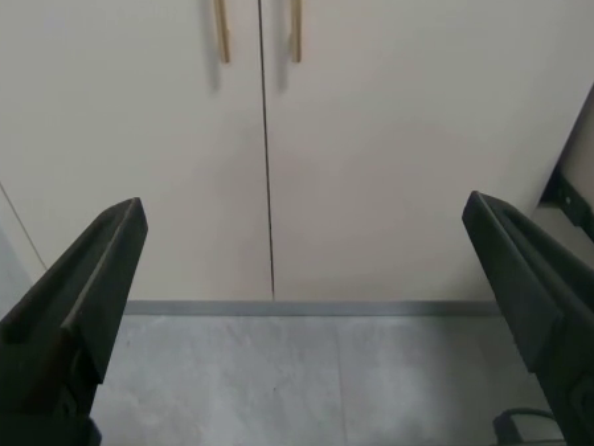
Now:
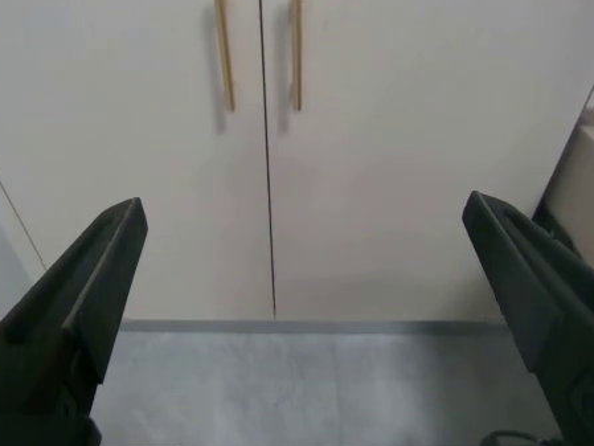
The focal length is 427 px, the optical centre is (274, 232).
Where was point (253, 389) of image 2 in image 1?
[251, 373]
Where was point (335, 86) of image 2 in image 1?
[337, 38]
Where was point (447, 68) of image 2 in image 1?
[458, 16]
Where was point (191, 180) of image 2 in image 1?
[184, 145]
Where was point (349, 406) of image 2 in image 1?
[352, 390]
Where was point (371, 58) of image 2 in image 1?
[376, 5]
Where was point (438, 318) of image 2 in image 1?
[445, 297]
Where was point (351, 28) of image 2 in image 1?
out of view
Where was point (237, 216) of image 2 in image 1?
[233, 185]
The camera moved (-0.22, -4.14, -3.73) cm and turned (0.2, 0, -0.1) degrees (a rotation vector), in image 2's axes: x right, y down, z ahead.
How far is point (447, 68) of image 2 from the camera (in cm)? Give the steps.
Same point in image 1: (458, 16)
Lens distortion: too large to triangulate
Estimated depth ≈ 49.7 cm
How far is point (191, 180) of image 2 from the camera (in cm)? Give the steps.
Same point in image 1: (184, 145)
Lens distortion: small
Without the rotation = (184, 145) rotated by (-0.2, 0, 0.1) degrees = (184, 146)
Disparity in y = 146 - 180 = -34 px
Pixels from centre = 146 - 232 = -86 px
Depth = (focal length · move down - pixels from centre · move ahead) / disparity = (427 · (-4.14) - (-86) · (-3.73)) / (-34) = (-1767.78 - 320.78) / (-34) = -2088.56 / (-34) = 61.4 cm
